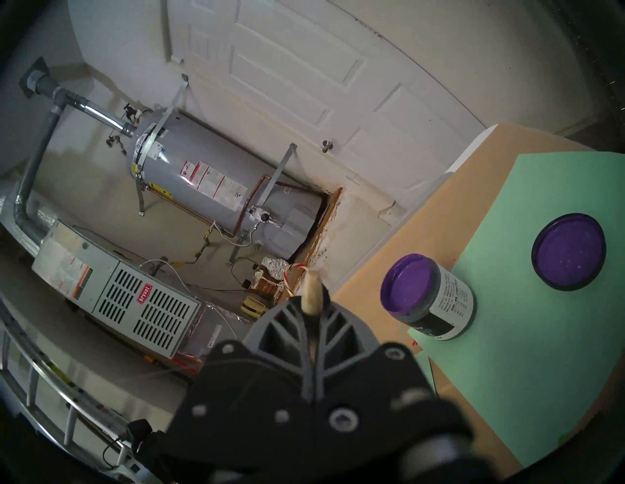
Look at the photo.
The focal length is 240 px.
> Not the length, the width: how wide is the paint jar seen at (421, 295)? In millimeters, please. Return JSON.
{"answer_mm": 66}
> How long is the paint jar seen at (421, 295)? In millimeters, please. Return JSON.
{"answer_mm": 99}
